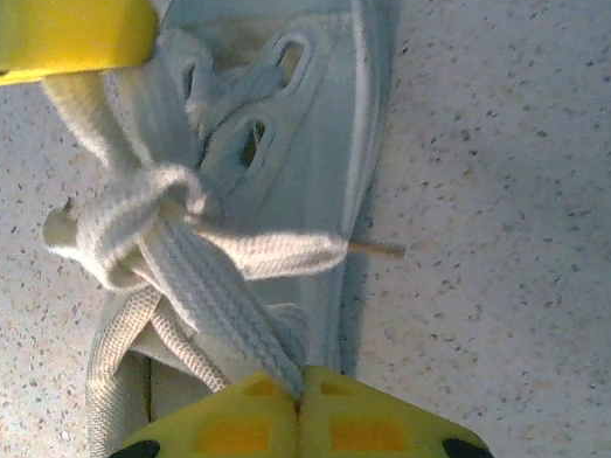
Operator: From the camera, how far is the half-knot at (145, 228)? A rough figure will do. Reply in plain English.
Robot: About 10 cm from the camera.
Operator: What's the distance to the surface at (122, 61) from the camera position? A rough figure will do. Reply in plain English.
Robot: The surface at (122, 61) sits about 10 cm away.
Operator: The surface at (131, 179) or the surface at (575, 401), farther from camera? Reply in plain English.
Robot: I think the surface at (575, 401).
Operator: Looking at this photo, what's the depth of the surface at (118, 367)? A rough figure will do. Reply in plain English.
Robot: I'd estimate 12 cm.
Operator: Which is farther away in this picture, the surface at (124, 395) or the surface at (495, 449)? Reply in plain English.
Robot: The surface at (495, 449) sits farther back.
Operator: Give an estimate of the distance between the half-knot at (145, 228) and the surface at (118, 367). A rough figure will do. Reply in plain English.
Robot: About 5 cm, straight-line.
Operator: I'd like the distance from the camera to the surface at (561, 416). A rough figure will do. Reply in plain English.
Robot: 17 cm.
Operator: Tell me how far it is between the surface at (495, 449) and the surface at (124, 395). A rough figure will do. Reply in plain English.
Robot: It comes to 14 cm.
